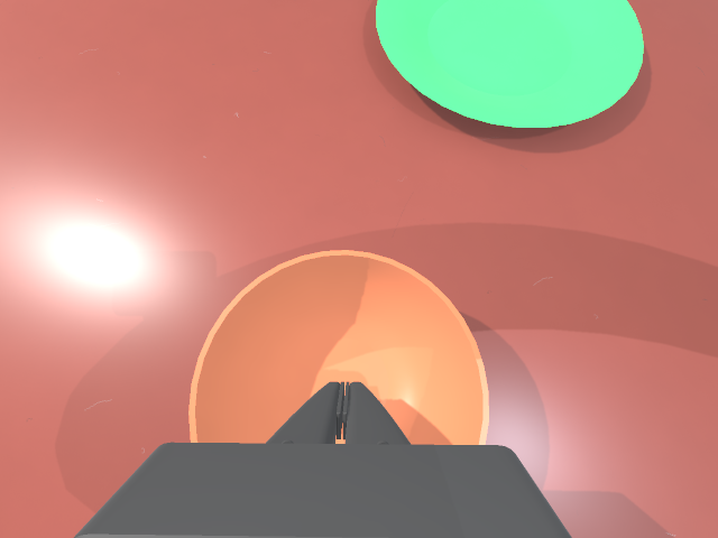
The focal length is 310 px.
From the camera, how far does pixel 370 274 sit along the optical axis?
0.619ft

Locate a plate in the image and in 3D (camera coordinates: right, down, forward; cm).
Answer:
[515,56], at (14.5, -19.7, 29.1)

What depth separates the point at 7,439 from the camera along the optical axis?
7.62 inches

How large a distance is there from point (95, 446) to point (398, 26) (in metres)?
0.395

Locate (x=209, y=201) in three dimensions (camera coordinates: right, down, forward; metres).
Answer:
(-0.117, -0.053, 0.245)

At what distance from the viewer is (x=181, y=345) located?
0.696 ft

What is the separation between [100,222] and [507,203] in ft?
1.030

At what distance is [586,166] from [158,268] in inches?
13.60

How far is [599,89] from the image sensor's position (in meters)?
0.265

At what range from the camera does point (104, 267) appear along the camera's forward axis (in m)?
0.228

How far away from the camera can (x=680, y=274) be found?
23.3 centimetres

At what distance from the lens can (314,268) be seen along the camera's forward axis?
0.184m

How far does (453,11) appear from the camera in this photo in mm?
307

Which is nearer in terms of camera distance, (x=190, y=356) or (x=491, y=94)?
(x=190, y=356)

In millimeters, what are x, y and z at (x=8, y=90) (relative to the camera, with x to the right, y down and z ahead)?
(-306, -156, 274)

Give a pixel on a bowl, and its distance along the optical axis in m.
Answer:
[337, 341], 0.211 m

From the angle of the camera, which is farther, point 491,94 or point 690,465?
point 491,94

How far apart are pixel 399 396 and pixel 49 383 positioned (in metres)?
0.226

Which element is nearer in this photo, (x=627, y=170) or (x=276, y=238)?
(x=276, y=238)
